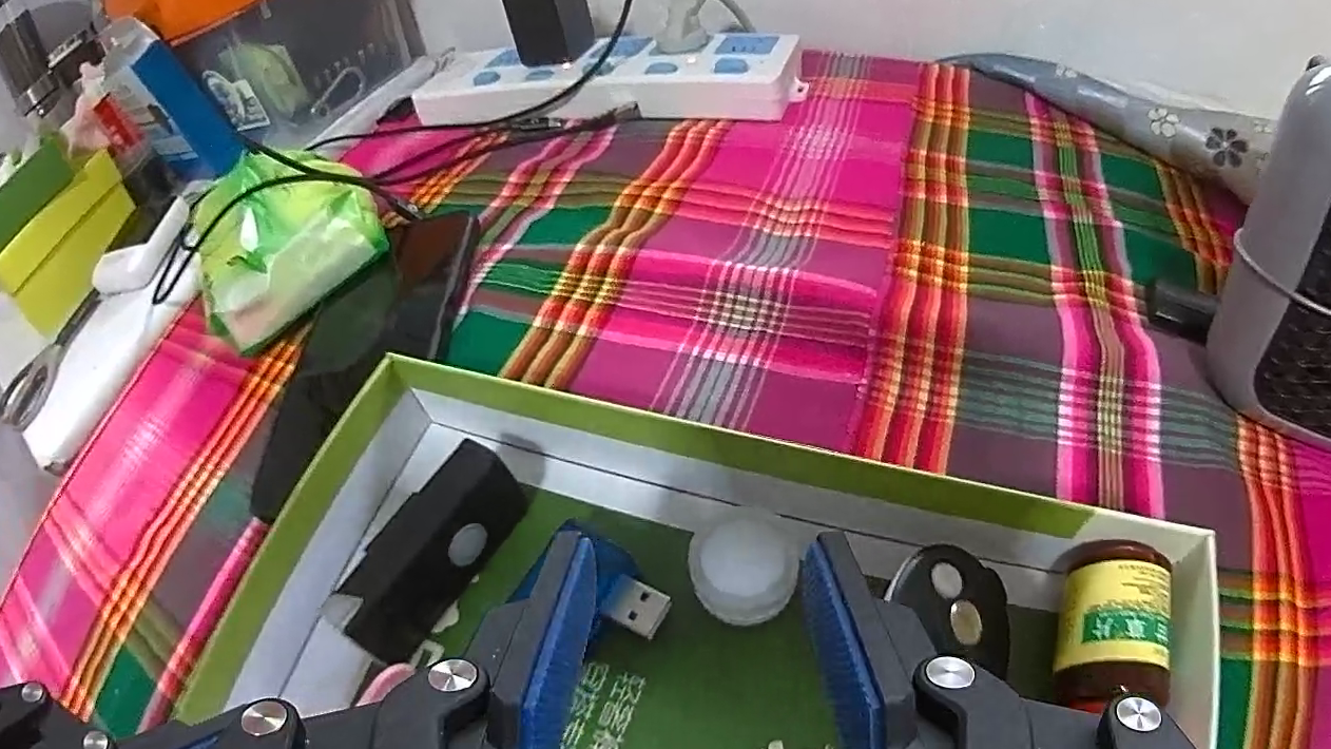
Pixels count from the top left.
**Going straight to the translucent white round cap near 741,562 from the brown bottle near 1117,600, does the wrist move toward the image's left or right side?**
left

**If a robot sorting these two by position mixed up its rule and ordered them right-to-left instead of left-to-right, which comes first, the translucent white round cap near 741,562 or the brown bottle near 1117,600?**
the brown bottle

